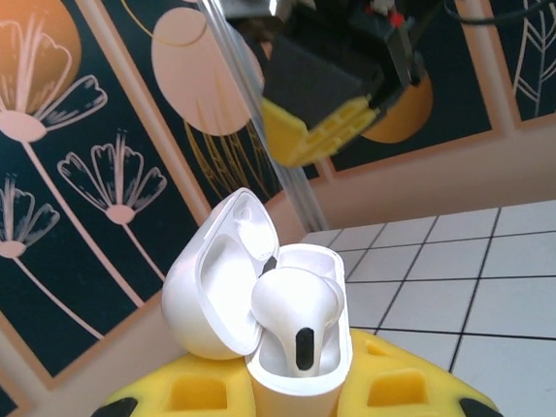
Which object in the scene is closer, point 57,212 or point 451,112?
point 57,212

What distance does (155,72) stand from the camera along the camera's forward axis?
2.200 feet

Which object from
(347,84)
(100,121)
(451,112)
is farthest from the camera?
(451,112)

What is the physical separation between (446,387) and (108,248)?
1.862ft

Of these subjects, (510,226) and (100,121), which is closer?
(510,226)

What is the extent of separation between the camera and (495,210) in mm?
602

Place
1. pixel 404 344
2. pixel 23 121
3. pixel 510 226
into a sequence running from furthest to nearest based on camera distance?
pixel 510 226 → pixel 23 121 → pixel 404 344

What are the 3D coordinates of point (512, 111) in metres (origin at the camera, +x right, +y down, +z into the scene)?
(0.369, -0.153, 0.597)

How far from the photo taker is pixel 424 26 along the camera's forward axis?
0.210m

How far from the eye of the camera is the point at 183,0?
2.445 ft

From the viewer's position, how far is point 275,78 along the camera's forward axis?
20.9 cm

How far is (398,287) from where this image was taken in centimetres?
53.1

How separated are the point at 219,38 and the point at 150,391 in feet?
2.711

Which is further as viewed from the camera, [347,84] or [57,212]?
[57,212]

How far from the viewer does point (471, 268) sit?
1.633ft

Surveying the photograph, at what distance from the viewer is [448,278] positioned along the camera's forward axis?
1.637 ft

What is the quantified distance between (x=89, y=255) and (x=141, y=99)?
271 mm

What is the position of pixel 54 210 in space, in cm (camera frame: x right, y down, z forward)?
(-30.0, 0.3, 51.5)

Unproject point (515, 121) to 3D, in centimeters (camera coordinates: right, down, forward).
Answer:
(37.6, -13.7, 60.1)

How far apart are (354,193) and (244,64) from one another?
0.357 metres

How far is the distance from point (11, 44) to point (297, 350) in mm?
616

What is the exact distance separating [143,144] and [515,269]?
0.565m

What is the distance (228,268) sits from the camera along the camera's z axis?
0.263 feet
